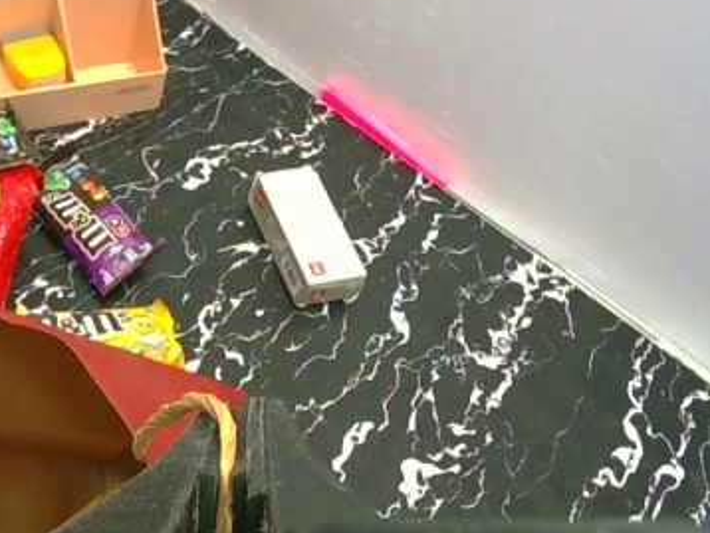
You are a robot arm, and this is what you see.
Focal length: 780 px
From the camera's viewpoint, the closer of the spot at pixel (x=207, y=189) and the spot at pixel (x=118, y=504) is the spot at pixel (x=118, y=504).
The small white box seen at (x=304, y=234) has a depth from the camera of 62.8 cm.
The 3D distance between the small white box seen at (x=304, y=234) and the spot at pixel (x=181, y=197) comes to 11.2 cm.
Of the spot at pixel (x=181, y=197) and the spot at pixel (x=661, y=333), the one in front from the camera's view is the spot at pixel (x=181, y=197).
